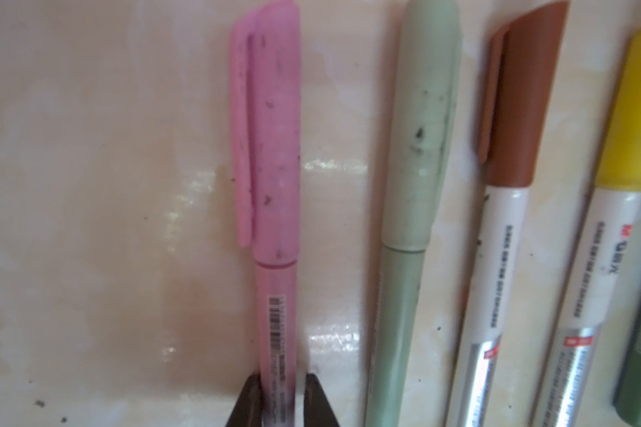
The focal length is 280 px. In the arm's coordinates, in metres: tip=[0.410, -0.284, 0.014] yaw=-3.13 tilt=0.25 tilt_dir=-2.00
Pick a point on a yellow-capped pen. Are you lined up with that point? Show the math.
Yellow-capped pen: at (600, 236)
Spot straight below the gripper: (279, 388)
Error right in the image ~ 0.102 m
Error up in the image ~ 0.047 m
Image right, in the arm's axes = (cos(yaw), sin(yaw)) = (cos(-3.13), sin(-3.13)) = (-1.000, -0.012)
Image up, in the arm's axes = (-sin(yaw), cos(yaw)) = (0.012, -1.000)
Move = error right * image right + error up * image up = 0.102 * (-1.000, -0.012) + 0.047 * (0.012, -1.000) = (-0.101, -0.048) m
Target = tip + move = (0.410, -0.284) + (-0.101, -0.048) = (0.309, -0.332) m
Distance to move = sqrt((-0.101)**2 + (-0.048)**2) = 0.112 m
Lined up (within 0.02 m)? 0.112 >= 0.02, so no
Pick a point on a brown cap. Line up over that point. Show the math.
Brown cap: at (524, 48)
Spot straight below the gripper: (279, 388)
Error right in the image ~ 0.062 m
Error up in the image ~ 0.094 m
Image right, in the arm's axes = (cos(yaw), sin(yaw)) = (cos(-3.13), sin(-3.13)) = (-1.000, -0.012)
Image up, in the arm's axes = (-sin(yaw), cos(yaw)) = (0.012, -1.000)
Move = error right * image right + error up * image up = 0.062 * (-1.000, -0.012) + 0.094 * (0.012, -1.000) = (-0.061, -0.095) m
Target = tip + move = (0.410, -0.284) + (-0.061, -0.095) = (0.349, -0.379) m
Distance to move = sqrt((-0.061)**2 + (-0.095)**2) = 0.113 m
Lined up before the move (within 0.02 m)? 0.113 >= 0.02, so no
